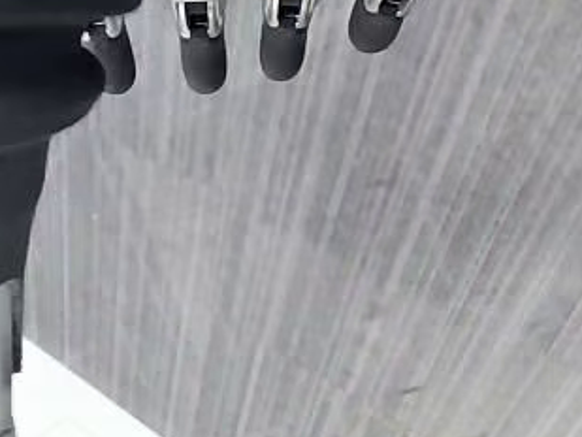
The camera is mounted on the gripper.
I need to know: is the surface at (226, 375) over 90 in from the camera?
No.
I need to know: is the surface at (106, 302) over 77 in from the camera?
No.
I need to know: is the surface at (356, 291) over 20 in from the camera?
Yes.
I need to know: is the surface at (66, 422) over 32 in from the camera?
Yes.
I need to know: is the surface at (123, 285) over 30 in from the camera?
Yes.
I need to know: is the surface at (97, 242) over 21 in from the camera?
Yes.
